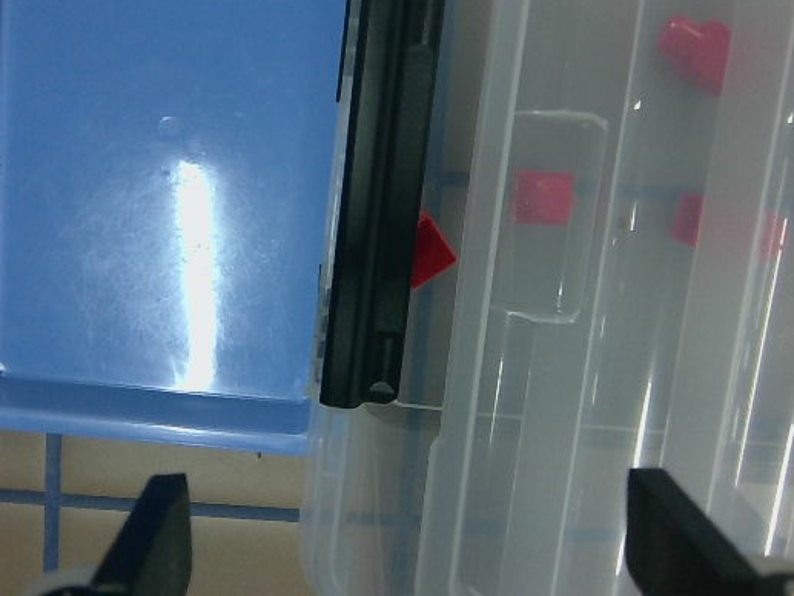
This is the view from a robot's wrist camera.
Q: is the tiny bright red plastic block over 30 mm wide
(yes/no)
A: Yes.
